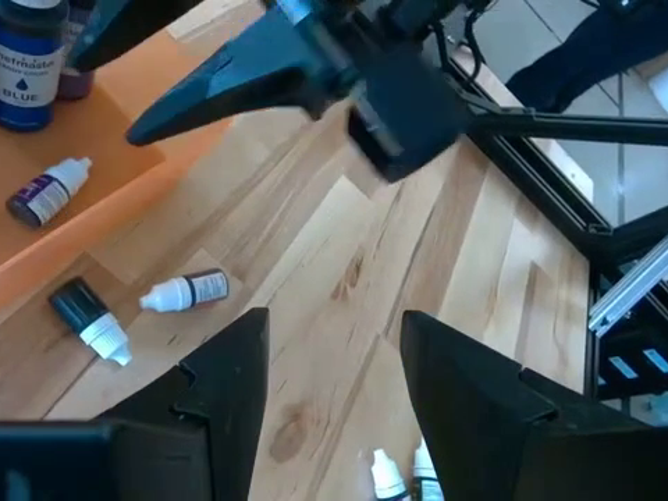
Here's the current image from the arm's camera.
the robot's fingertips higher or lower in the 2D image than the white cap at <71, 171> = lower
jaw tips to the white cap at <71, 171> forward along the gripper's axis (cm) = 14.1
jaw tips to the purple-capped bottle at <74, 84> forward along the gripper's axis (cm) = 17.8
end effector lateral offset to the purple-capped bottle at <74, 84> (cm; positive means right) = -14.2
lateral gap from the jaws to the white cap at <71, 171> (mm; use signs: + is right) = -133
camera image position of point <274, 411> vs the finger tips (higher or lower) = lower
